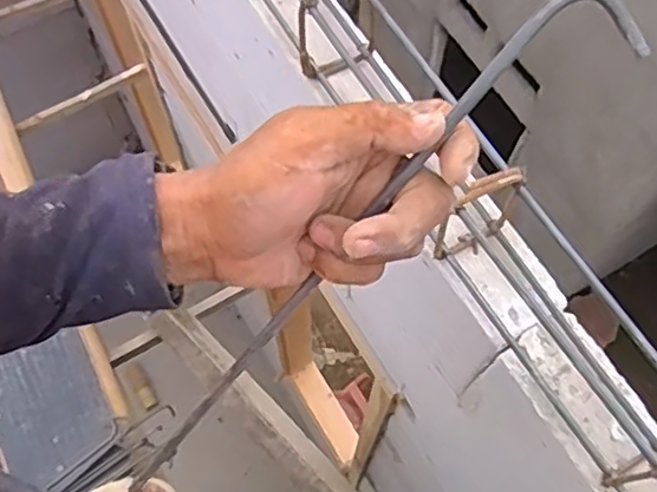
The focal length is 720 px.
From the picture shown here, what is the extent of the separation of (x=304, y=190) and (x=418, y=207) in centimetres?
5.3

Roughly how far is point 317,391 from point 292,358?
5.77 inches

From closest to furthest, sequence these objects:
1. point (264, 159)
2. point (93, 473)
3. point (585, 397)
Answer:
1. point (264, 159)
2. point (585, 397)
3. point (93, 473)

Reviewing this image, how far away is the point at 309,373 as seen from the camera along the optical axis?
102.43 inches

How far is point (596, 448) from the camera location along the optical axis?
0.52 metres

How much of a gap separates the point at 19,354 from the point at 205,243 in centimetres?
123.3

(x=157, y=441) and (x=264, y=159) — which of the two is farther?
(x=157, y=441)

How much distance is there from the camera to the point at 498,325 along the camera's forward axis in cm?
57.0

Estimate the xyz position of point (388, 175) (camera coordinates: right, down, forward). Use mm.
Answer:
(28, -34, 342)

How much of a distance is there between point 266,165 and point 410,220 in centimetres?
6.8

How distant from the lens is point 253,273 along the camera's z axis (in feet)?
1.16

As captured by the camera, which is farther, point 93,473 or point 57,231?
point 93,473

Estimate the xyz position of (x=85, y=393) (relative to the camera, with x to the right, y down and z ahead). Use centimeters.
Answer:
(-46.3, 28.1, 141.1)

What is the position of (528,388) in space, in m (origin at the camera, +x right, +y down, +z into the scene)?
(0.156, 0.111, 0.557)

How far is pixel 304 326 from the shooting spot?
2.57 metres

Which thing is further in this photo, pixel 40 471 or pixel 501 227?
pixel 40 471

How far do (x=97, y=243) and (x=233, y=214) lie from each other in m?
0.07

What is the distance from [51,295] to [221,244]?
83 mm

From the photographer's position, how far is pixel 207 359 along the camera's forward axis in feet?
4.62

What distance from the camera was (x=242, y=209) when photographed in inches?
12.34

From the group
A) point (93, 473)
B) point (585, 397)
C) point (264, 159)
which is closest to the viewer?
point (264, 159)

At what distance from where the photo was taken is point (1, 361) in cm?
143.6

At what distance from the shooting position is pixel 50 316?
0.35 metres
